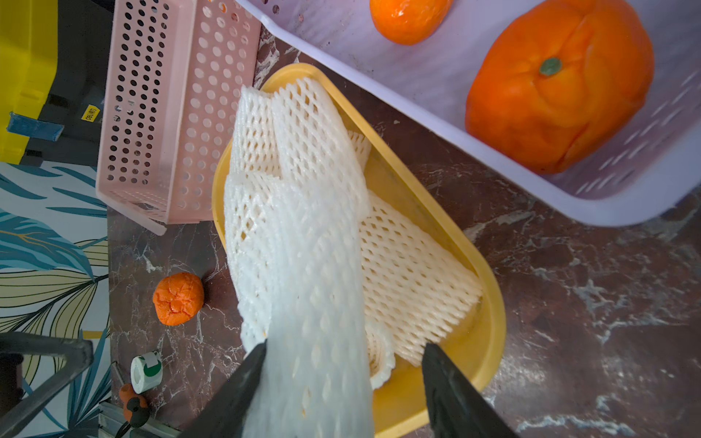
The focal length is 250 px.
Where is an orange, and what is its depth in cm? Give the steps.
Pixel: (407, 20)
Edge pixels: (373, 22), (441, 22)
Apparent size = 441 - 373 = 68 px
Real size ≈ 5.0 cm
Distance = focal length * real size / apparent size = 250 * 5.0 / 68 = 18.4 cm
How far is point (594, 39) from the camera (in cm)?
9.8
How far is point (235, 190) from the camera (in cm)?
17.5
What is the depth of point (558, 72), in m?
0.105
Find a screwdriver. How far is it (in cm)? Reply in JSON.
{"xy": [135, 402], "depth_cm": 43.5}
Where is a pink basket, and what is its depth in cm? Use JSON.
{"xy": [171, 44], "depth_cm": 43.0}
